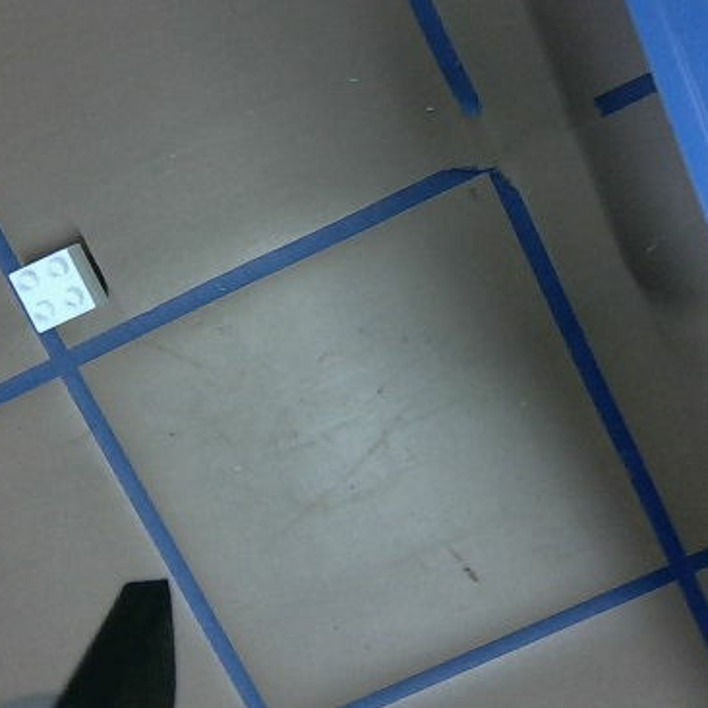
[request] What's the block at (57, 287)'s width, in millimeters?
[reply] roughly 38 mm
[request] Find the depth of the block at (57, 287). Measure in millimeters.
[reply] roughly 449 mm
